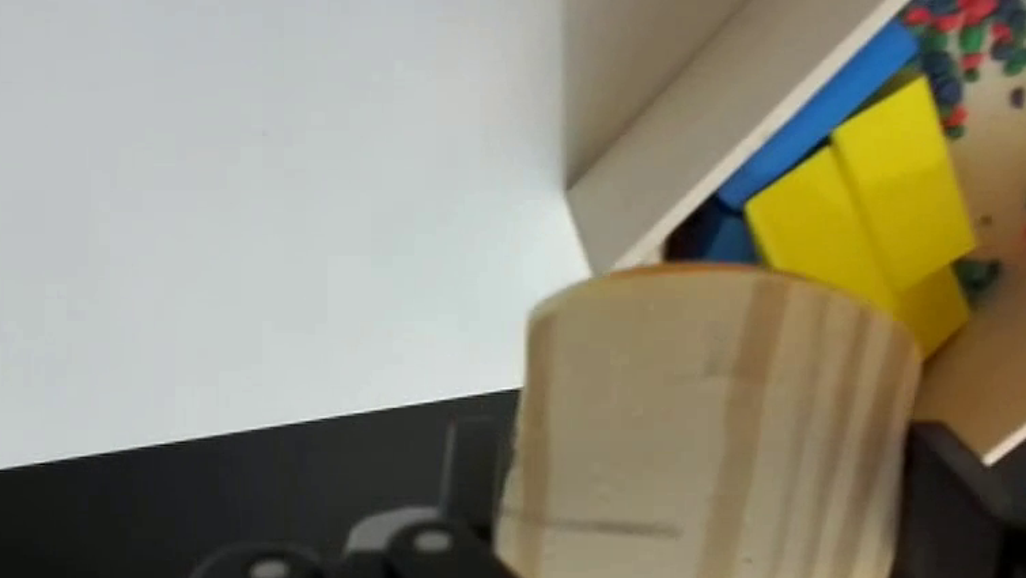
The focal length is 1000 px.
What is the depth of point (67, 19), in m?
0.26
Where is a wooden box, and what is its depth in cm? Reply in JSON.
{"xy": [1023, 153], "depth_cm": 30.4}
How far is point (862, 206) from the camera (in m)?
0.28
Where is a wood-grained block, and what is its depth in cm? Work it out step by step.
Pixel: (704, 469)
Endpoints: (514, 438), (897, 494)
Size in the image = sqrt((897 - 514)**2 + (494 - 438)**2) = 387 px
True size ~ 6.3 cm
Depth = focal length * true size / size in the image = 1000 * 6.3 / 387 = 16.3 cm
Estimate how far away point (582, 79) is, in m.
0.28
